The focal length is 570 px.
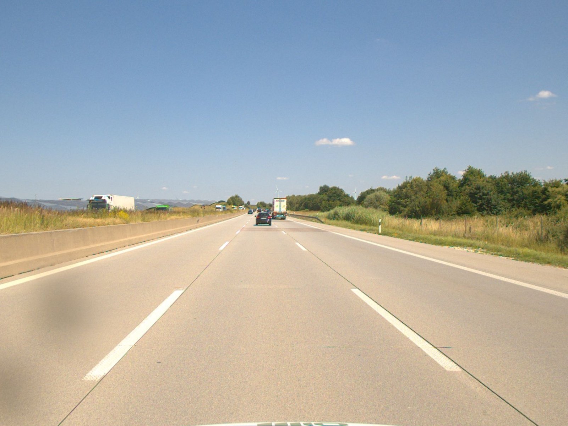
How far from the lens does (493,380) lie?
211 inches

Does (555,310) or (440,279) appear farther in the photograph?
(440,279)

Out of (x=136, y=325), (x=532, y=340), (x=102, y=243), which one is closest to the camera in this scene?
(x=532, y=340)

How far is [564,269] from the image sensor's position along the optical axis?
1618cm

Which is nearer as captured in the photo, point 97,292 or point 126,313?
point 126,313

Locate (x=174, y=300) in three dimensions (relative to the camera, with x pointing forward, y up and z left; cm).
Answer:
(987, -144, 189)

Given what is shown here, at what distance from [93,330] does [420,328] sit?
4282 millimetres

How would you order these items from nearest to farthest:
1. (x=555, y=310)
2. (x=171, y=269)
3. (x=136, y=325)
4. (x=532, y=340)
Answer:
(x=532, y=340), (x=136, y=325), (x=555, y=310), (x=171, y=269)

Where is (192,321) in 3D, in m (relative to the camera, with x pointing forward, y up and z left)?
(8.01, -1.45, 1.28)

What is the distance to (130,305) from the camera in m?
9.27

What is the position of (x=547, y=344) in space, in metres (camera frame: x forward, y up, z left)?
(6.85, -1.49, -3.11)

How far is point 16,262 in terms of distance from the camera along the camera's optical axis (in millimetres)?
13537

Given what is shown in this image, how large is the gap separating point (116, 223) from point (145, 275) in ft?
37.3

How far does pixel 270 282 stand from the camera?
12.4 meters

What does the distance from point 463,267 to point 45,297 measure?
37.6 ft

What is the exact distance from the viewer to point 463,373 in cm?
560

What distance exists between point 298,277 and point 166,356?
25.6 ft

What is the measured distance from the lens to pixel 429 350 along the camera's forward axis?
6458 millimetres

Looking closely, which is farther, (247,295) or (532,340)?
(247,295)

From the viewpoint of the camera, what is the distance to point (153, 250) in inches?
881

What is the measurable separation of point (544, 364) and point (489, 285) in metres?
6.71

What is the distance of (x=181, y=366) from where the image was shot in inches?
226

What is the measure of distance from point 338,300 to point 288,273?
433 centimetres
